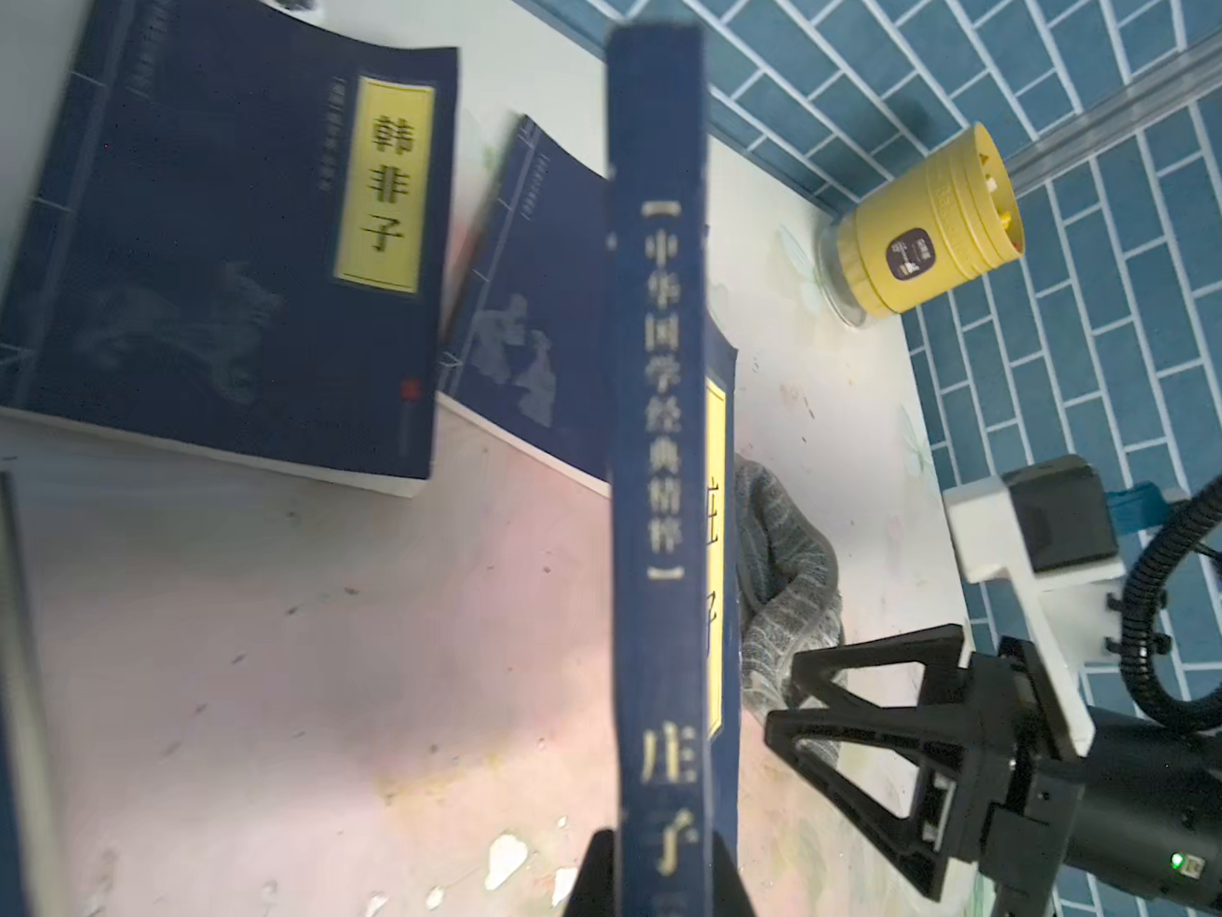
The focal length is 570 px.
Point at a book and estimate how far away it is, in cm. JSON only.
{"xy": [219, 317], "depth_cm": 20.7}
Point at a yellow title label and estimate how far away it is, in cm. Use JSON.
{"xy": [384, 200], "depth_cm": 24.3}
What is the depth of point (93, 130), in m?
0.20
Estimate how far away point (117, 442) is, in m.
0.19
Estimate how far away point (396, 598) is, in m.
0.24
